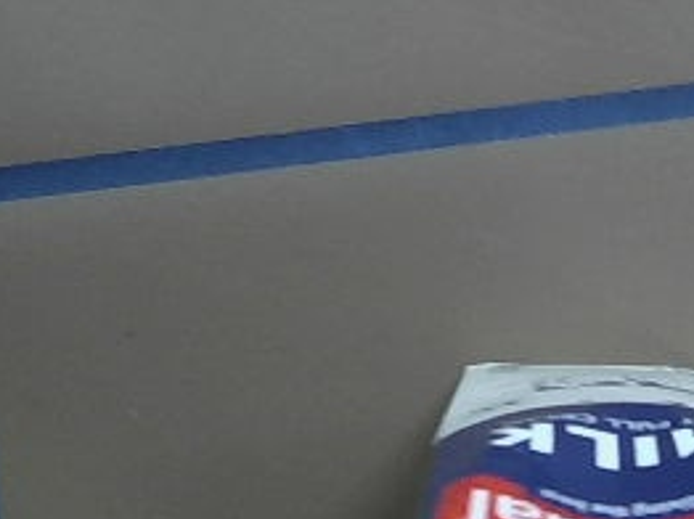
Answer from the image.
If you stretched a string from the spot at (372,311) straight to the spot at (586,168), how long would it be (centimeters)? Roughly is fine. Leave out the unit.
7
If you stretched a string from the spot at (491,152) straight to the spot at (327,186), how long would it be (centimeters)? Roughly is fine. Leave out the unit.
5
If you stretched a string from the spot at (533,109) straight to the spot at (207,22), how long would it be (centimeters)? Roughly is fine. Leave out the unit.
9
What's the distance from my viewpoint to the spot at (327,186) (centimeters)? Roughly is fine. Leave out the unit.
35
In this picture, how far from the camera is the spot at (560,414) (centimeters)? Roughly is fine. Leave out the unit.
22
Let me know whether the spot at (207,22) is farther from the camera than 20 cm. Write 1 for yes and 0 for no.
1
